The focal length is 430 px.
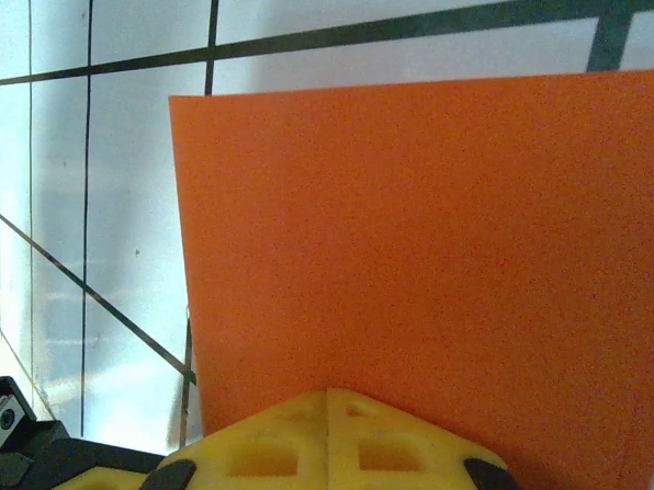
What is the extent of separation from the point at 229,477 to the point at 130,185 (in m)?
0.135

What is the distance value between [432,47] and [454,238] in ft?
0.113

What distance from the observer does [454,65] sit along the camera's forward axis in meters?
0.074

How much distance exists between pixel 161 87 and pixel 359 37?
0.278 feet

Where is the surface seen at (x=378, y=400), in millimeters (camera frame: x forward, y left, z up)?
(84, -10, -30)

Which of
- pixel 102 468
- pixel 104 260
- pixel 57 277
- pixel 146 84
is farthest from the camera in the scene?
pixel 57 277

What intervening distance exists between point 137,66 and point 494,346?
0.501 feet

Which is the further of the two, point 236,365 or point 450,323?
point 236,365

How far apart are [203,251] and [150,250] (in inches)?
1.97

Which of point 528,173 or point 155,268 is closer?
point 528,173

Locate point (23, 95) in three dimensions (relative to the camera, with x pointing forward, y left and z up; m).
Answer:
(0.267, 0.190, 0.094)

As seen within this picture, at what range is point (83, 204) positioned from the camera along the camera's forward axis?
7.96 inches

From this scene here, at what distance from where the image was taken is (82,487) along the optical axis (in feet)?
0.332

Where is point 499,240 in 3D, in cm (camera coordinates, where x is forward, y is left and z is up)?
(6.5, -2.6, 0.1)

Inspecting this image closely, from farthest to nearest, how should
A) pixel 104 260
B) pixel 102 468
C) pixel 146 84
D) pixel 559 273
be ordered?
pixel 104 260 > pixel 146 84 > pixel 102 468 > pixel 559 273

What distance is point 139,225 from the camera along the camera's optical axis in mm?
161

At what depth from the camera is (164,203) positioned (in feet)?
0.482

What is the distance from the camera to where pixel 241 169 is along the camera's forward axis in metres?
0.099

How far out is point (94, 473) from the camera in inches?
4.14

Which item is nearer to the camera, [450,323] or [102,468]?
[450,323]

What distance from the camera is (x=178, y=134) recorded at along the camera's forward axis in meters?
0.113

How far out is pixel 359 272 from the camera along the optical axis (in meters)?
0.082
